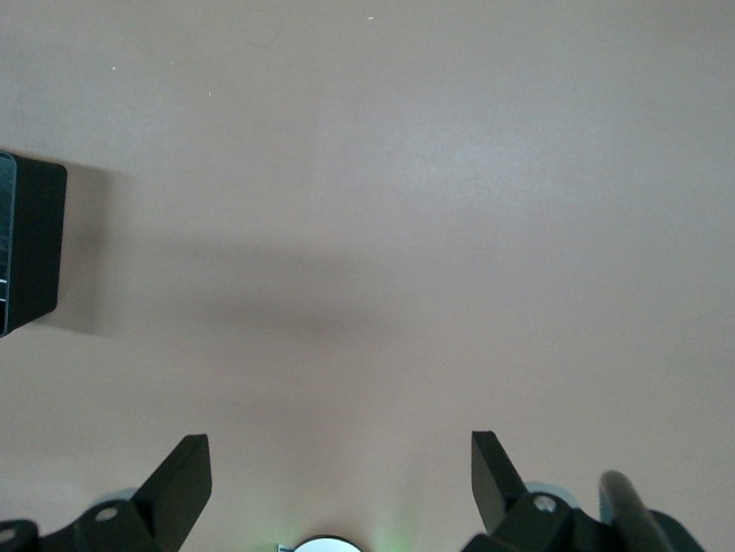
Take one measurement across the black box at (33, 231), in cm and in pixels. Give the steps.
True span ≈ 22.0 cm
Edge pixels: (33, 160), (33, 319)
Apparent span = 319 - 160 = 159 px
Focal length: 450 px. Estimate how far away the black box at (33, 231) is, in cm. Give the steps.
Distance from the camera = focal length · true span / apparent span = 450 · 22.0 / 159 = 62.3 cm
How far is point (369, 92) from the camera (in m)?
0.606
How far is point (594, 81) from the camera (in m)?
0.591
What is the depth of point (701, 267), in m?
0.628
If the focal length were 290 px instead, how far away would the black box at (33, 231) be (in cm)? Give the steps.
Distance from the camera = focal length · true span / apparent span = 290 · 22.0 / 159 = 40.1 cm
